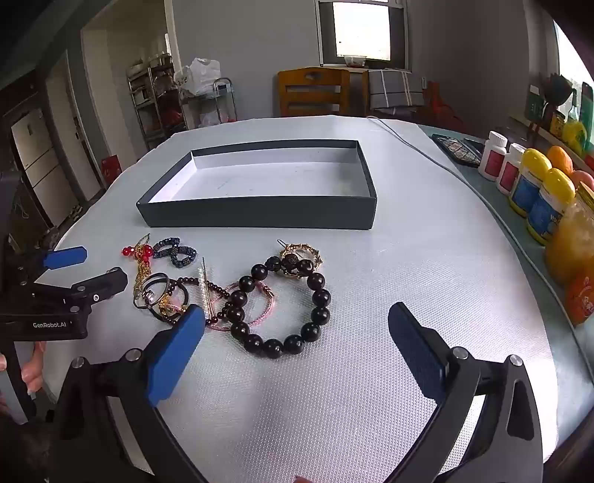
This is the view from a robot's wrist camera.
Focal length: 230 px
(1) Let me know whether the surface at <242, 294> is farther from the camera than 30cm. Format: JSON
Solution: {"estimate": false}
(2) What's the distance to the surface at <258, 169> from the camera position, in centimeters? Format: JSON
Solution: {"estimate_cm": 35.1}
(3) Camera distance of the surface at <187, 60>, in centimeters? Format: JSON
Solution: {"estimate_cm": 102.0}
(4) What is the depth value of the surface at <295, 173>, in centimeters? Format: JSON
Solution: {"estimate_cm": 33.1}
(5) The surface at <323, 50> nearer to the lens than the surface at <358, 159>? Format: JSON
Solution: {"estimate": false}
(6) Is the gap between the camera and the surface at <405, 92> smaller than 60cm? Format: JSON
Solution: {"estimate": false}
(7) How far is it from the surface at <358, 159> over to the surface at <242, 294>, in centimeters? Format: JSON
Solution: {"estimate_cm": 25.8}
